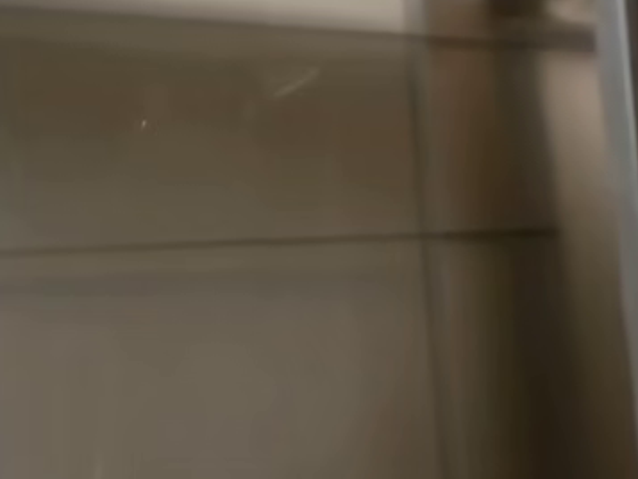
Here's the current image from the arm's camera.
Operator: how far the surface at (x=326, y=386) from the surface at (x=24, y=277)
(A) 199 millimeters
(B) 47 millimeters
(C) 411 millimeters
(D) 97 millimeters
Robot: (D)
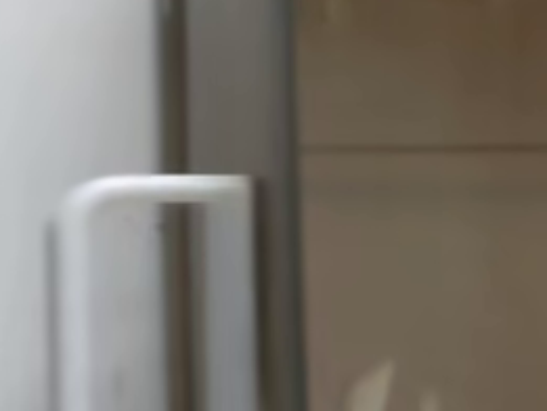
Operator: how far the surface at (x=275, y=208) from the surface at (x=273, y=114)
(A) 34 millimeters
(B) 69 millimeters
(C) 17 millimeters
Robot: (C)
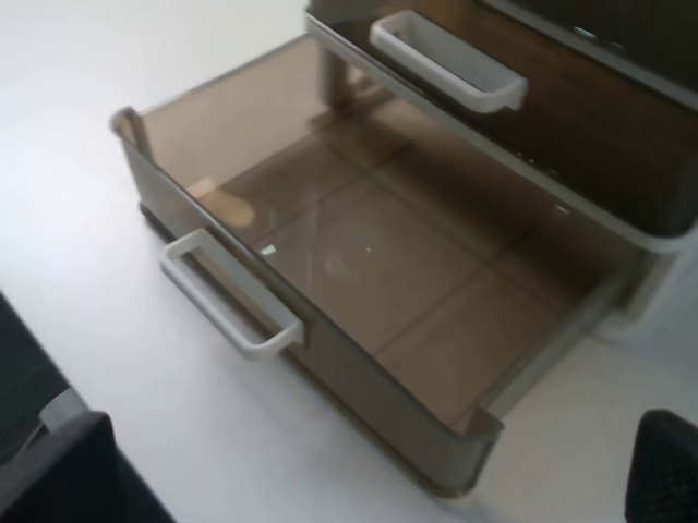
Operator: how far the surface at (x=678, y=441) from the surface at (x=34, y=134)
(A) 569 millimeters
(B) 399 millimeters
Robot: (A)
